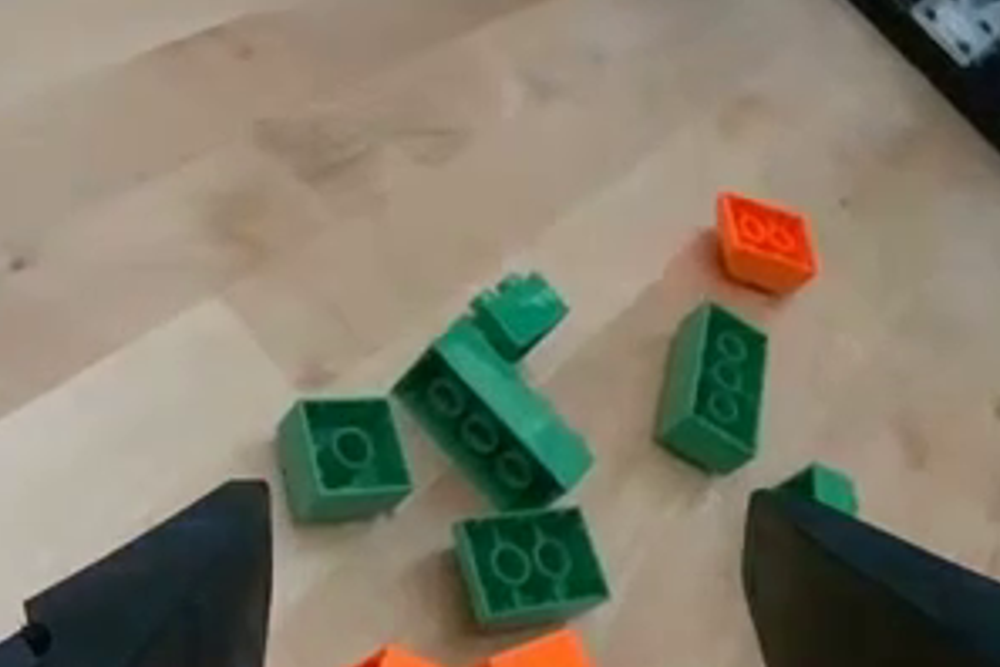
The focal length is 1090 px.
> Is the green brick @ (x=718, y=348) too wide to grasp if the fingers open to 0.02 m? Answer yes or no.
Yes
> In this wrist photo, which way must the green brick @ (x=718, y=348) be shifted sideways to sit at the horizontal centre?
Left
